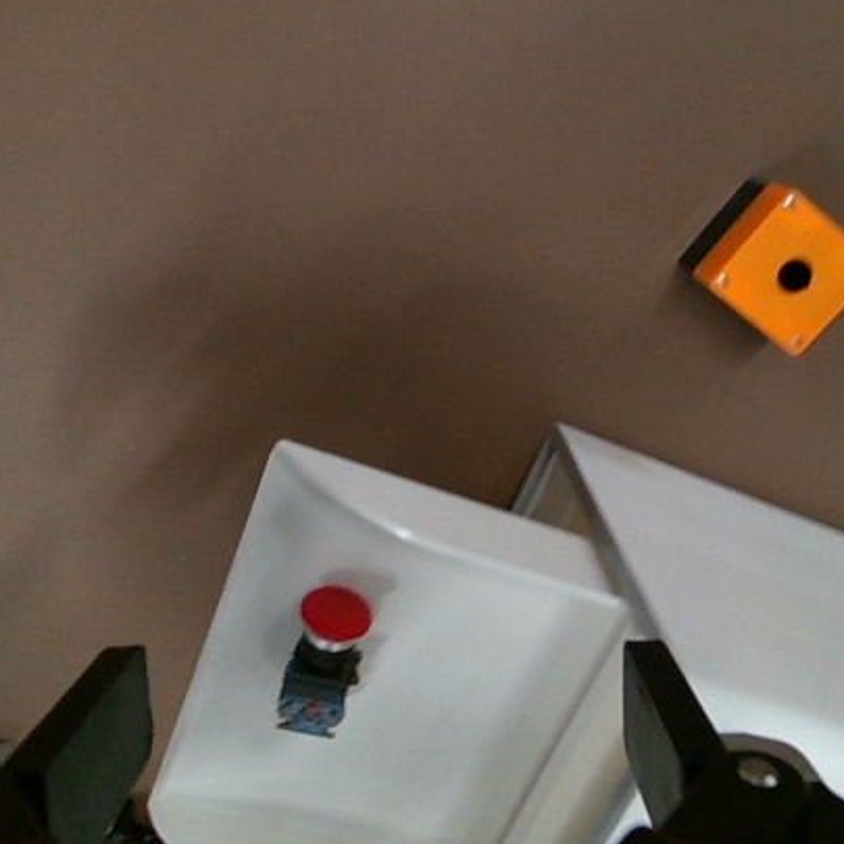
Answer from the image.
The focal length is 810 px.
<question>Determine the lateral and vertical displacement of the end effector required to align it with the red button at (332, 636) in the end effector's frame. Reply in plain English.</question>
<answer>Go 42 millimeters to the left and 107 millimeters down.</answer>
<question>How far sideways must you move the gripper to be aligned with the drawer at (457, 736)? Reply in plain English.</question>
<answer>I'd say 23 millimeters to the right.</answer>
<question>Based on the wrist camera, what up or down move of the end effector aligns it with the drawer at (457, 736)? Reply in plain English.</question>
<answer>Go 189 millimeters down.</answer>
